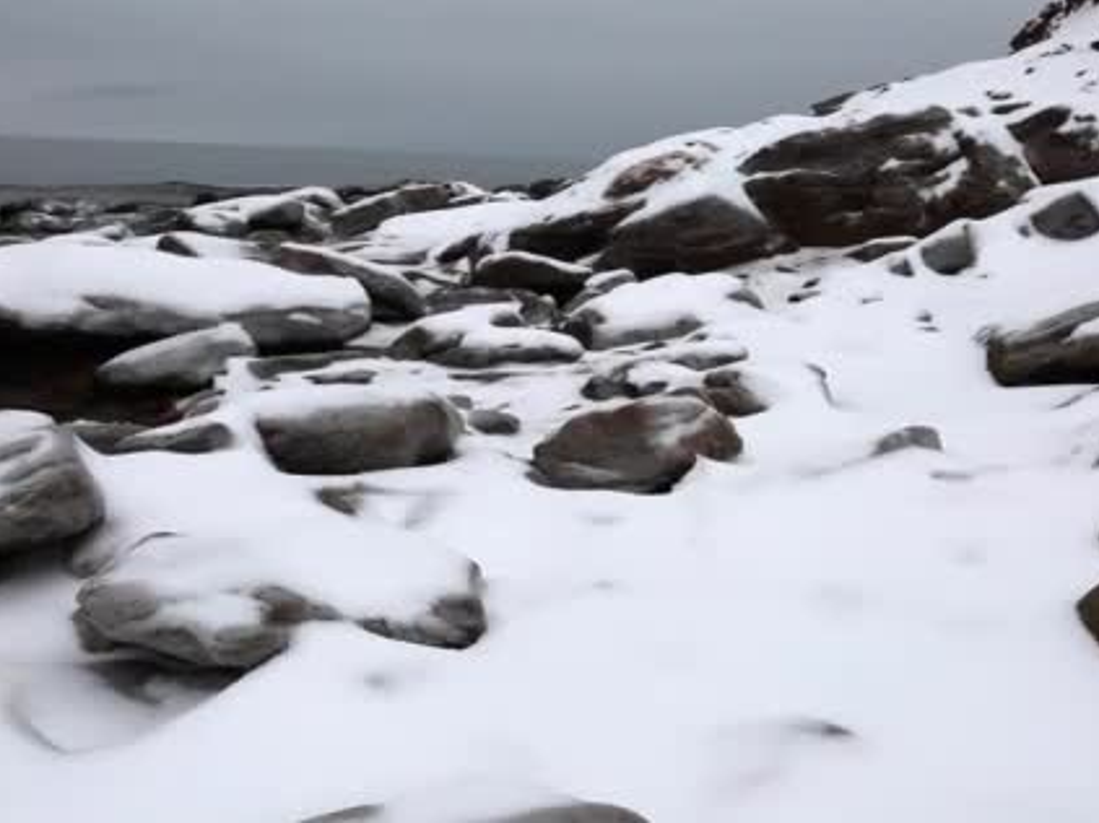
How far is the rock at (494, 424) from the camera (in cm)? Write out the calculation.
Edges: (468, 419), (521, 423)
True size ≈ 36.1 cm
Size in the image = √((521 − 468)² + (423 − 419)²) = 53 px
Focal length ≈ 1070 px
Depth = focal length × true size ÷ size in the image = 1070 × 36.1 ÷ 53 = 728.8 cm
